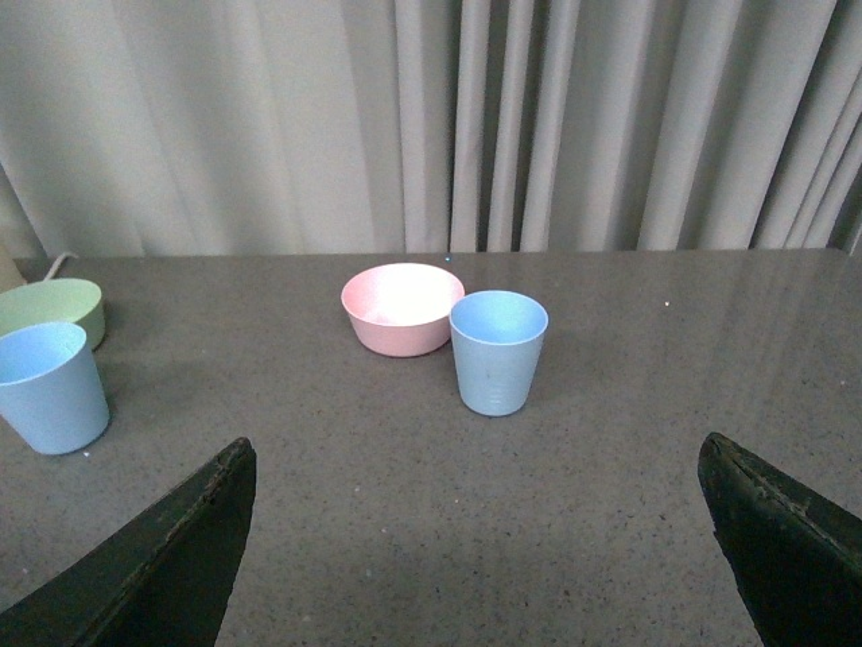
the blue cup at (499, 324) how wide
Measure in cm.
6.5 cm.
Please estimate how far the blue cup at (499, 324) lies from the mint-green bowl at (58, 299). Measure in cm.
47.7 cm.
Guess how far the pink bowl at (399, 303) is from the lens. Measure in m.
0.581 m.
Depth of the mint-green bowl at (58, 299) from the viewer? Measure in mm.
576 mm.
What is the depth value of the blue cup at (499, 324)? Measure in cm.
45.9 cm.
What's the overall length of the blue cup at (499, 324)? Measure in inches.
4.1 in.
